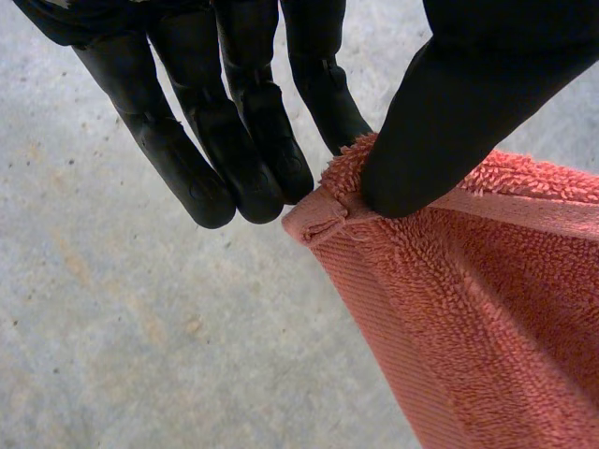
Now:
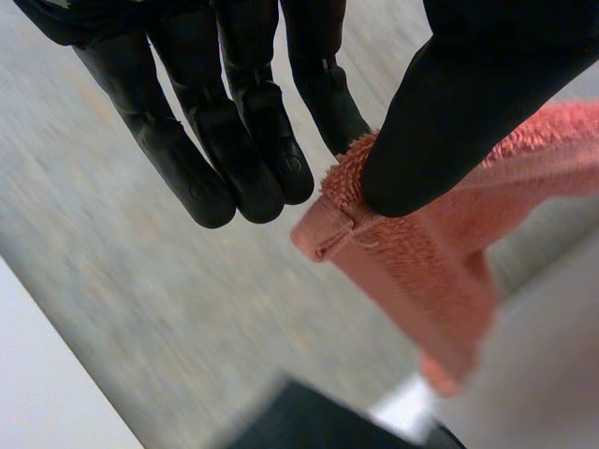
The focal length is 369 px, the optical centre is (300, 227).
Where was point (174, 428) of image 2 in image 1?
out of view
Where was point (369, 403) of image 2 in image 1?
out of view
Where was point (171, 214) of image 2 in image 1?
[139, 371]
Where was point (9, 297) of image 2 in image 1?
out of view
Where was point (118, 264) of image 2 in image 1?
[81, 422]
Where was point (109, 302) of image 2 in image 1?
out of view
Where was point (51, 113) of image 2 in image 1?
[34, 276]
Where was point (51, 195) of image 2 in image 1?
[22, 355]
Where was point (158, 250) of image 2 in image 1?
[123, 406]
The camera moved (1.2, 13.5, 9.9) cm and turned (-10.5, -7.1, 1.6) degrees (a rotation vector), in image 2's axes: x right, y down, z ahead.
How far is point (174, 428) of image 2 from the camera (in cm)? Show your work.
Same point in image 1: out of view, so can't triangulate
Estimated depth ~ 51.5 cm
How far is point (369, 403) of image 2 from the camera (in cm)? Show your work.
Same point in image 1: out of view, so can't triangulate
Estimated depth ~ 53.4 cm
